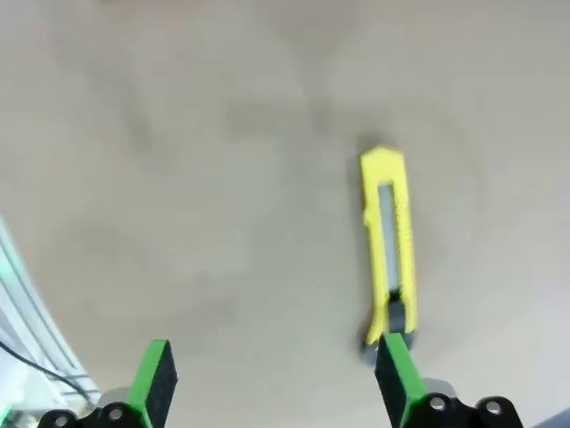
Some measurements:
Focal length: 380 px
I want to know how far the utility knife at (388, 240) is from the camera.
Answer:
around 0.216 m
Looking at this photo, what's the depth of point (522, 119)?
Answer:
around 0.194 m
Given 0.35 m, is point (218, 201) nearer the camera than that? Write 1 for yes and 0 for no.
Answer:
1
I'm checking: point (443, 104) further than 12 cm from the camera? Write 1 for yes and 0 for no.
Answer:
1
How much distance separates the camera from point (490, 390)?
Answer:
around 0.280 m
